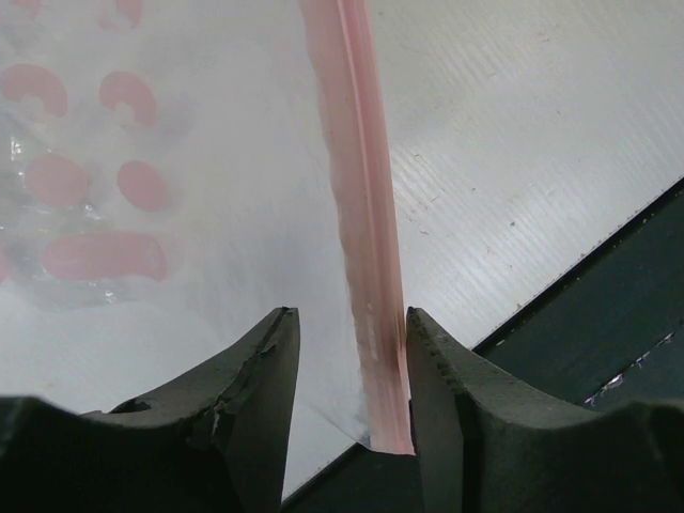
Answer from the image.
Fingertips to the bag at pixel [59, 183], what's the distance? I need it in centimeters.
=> 19.3 centimeters
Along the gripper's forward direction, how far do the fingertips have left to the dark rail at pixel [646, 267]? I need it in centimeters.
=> 8.1 centimeters
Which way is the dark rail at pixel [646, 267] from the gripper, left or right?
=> right
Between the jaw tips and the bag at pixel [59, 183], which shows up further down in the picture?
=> the jaw tips
